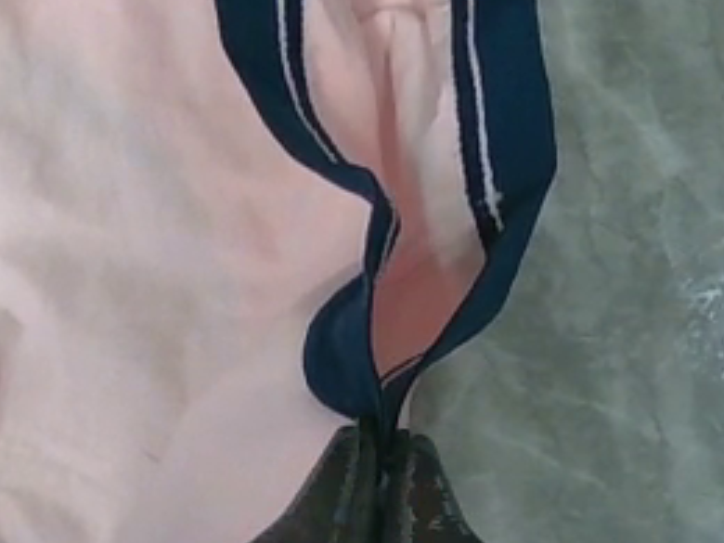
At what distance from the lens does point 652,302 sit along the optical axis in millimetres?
201

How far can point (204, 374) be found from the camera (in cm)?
21.1

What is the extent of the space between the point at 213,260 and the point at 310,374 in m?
0.029

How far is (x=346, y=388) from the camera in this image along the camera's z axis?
0.196 m

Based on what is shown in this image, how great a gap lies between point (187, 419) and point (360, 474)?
0.092 meters

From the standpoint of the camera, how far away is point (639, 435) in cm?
20.2

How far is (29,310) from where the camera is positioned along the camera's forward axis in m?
0.214

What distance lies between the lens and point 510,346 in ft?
0.673

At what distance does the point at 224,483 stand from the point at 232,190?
0.183 feet

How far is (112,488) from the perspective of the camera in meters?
0.215

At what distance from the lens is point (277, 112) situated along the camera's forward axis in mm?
204

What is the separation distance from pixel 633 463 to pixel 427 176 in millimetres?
67

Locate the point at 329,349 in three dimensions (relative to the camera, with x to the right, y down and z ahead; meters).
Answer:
(-0.006, 0.014, 0.200)

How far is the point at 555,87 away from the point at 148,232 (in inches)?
3.19

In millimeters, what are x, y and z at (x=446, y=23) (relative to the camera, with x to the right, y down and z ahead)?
(15, -44, 196)

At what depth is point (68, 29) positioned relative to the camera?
21.0cm

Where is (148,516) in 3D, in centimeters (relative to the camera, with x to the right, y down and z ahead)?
(-4.1, 4.8, 21.3)

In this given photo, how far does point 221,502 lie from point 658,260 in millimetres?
95
